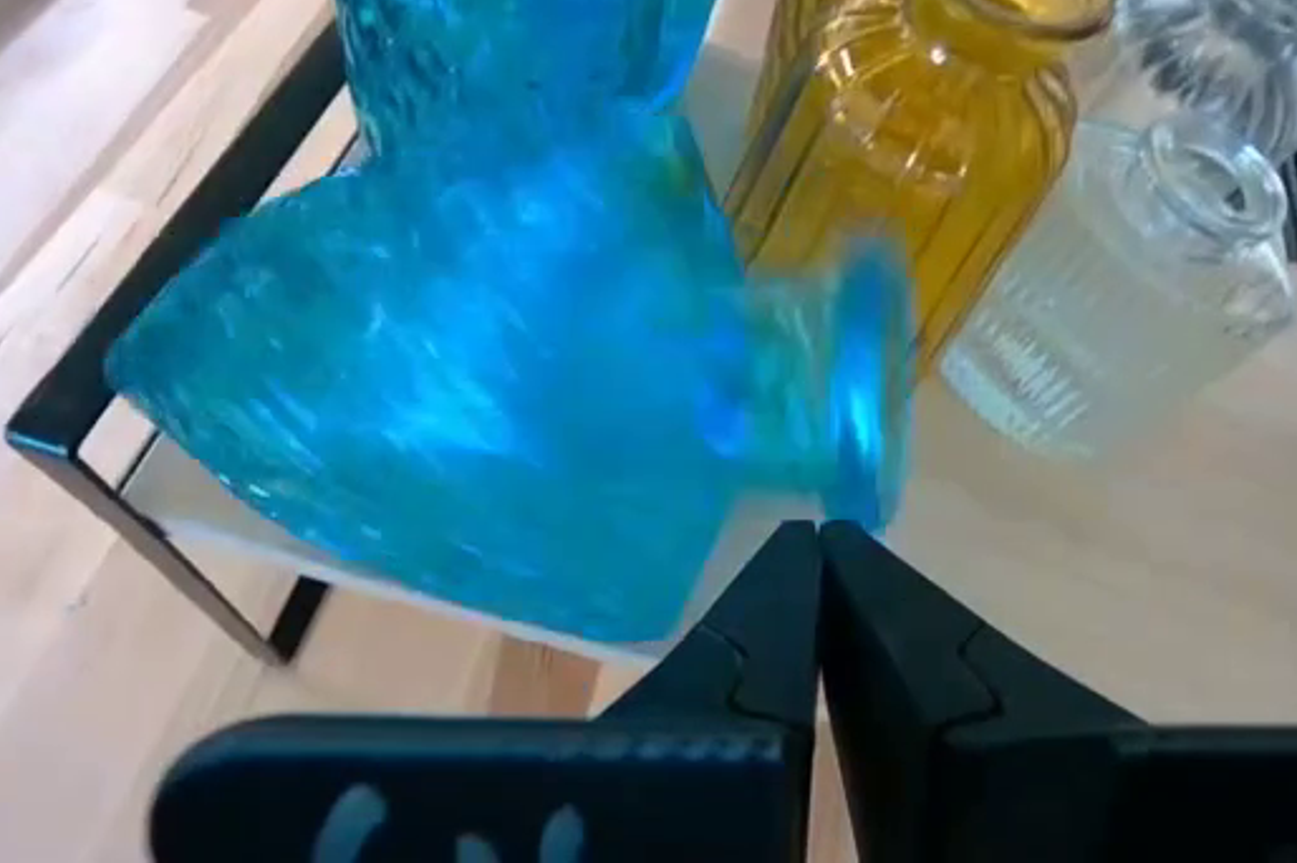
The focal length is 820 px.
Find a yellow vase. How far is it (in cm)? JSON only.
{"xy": [909, 147], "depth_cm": 14.4}
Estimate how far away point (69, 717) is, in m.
0.261
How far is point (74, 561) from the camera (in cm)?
28.1
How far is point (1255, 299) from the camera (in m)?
0.171
